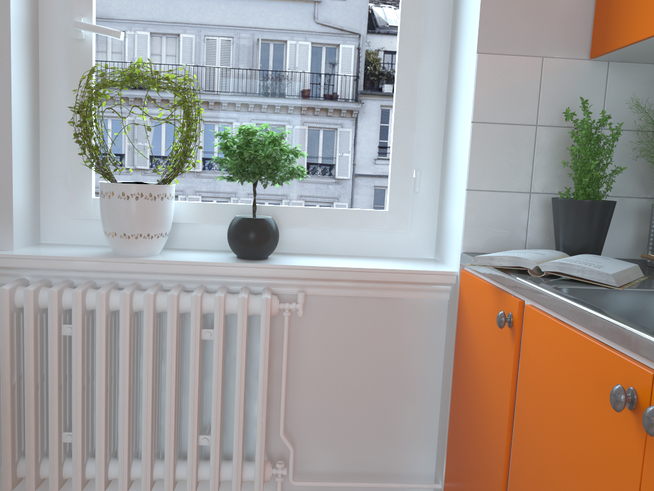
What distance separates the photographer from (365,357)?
1722 mm

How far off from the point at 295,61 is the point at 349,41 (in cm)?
18

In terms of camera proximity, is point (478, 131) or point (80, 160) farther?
point (80, 160)

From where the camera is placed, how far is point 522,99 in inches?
61.7

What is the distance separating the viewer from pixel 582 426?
0.94 m

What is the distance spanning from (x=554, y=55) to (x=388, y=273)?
2.48 feet

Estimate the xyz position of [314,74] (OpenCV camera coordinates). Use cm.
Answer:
(1, -52, 178)

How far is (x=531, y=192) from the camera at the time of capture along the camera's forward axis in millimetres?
1600

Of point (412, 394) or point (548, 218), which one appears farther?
point (412, 394)

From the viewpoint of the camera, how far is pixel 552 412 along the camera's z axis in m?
1.05

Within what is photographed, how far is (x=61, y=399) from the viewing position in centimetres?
159

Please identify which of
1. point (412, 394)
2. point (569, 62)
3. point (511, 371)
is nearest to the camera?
point (511, 371)

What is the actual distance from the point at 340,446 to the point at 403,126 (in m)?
1.02

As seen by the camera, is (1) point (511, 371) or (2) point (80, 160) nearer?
(1) point (511, 371)

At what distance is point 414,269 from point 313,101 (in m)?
0.62

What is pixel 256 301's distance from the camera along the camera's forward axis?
62.6 inches

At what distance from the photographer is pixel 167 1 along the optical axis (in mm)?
1735

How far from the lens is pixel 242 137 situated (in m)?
1.61

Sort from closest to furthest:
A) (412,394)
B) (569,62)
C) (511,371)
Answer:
1. (511,371)
2. (569,62)
3. (412,394)

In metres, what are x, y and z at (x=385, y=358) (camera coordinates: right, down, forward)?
(0.23, 0.36, 1.72)

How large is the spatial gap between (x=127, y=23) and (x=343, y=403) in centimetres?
134

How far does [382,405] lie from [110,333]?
32.9 inches

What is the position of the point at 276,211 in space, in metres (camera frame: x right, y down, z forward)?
(-0.11, -0.09, 1.81)
